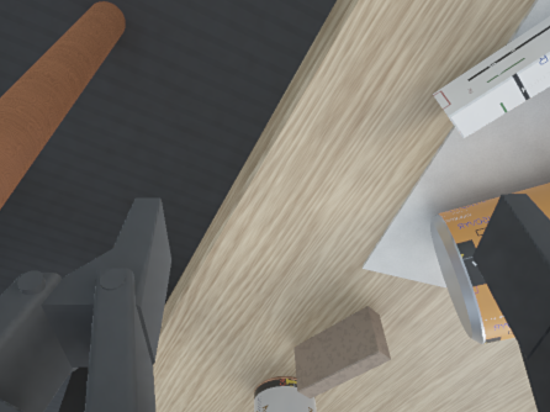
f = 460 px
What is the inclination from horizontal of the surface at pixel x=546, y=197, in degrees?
Approximately 80 degrees.

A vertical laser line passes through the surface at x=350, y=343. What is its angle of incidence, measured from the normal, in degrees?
Approximately 90 degrees.

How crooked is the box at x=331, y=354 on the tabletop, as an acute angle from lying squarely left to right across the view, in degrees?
Approximately 44 degrees.

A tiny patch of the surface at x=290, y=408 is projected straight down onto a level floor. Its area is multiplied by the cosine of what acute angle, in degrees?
Approximately 90 degrees.

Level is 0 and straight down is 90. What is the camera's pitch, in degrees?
Approximately 51 degrees.

